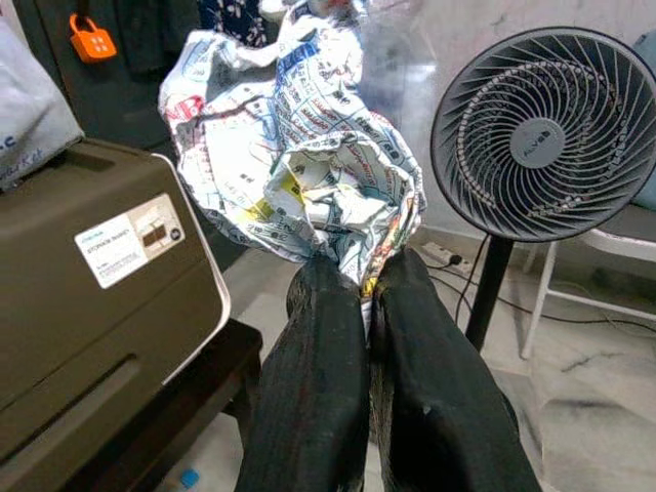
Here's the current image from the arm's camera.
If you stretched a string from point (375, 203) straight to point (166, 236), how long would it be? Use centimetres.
~35.1 centimetres
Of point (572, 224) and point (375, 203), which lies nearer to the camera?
point (375, 203)
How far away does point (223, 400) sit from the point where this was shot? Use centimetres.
~53.2 centimetres
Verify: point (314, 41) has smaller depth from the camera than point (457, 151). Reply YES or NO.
YES
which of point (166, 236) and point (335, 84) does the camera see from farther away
point (166, 236)
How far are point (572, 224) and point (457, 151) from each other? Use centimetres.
~16.8 centimetres
